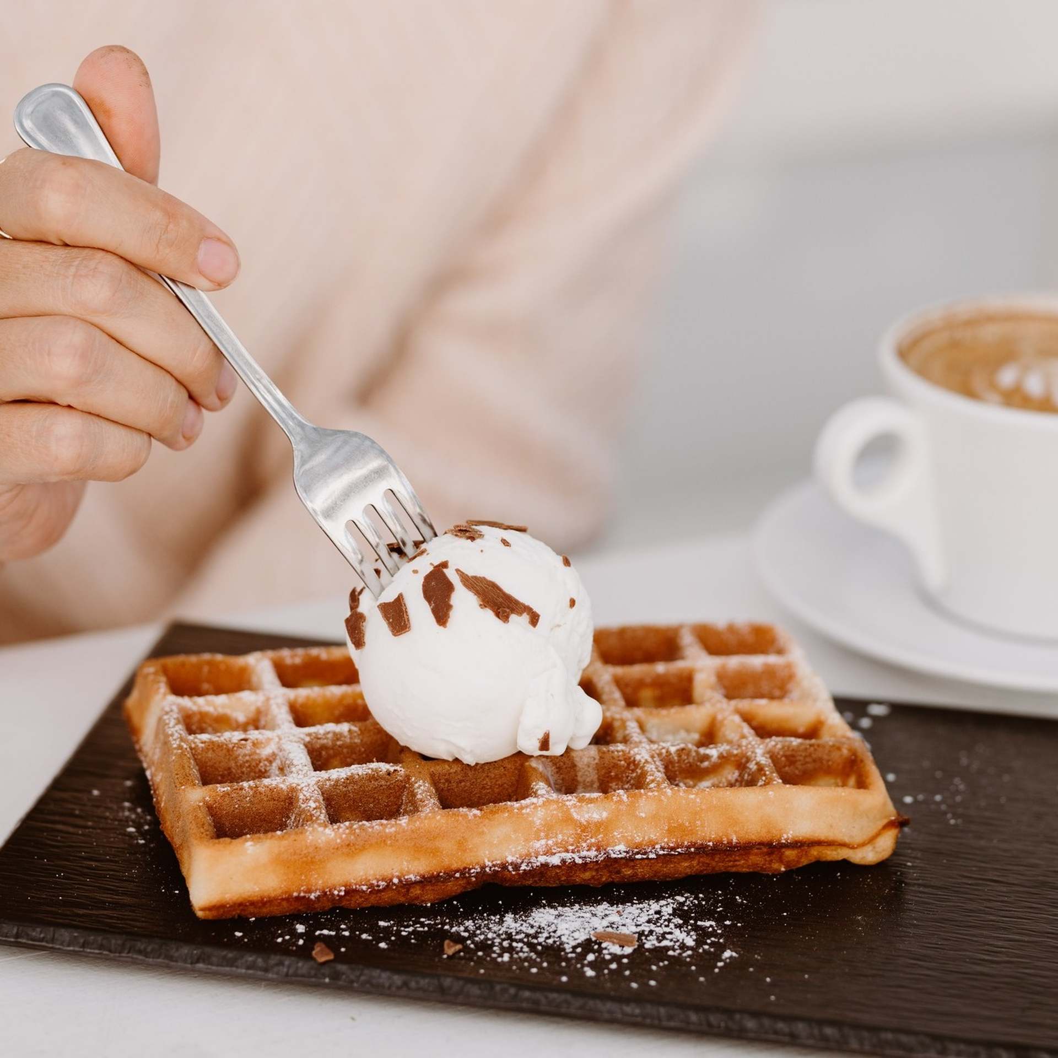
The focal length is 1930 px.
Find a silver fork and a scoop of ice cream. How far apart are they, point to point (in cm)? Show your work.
Silver fork: at (319, 453), depth ≈ 47.1 cm
Scoop of ice cream: at (477, 648), depth ≈ 44.5 cm
Offset in the image plane ≈ 6.0 cm
Depth offset = 47.1 − 44.5 = 2.6 cm
Total distance = √(offset in the image plane² + depth offset²) = √(6.0² + 2.6²) = 6.5 cm
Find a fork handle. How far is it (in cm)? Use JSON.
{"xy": [85, 139], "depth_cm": 44.8}
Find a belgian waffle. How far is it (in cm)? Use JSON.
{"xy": [506, 820], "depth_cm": 43.8}
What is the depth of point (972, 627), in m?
0.596
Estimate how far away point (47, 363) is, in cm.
45.8
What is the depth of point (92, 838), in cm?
45.9
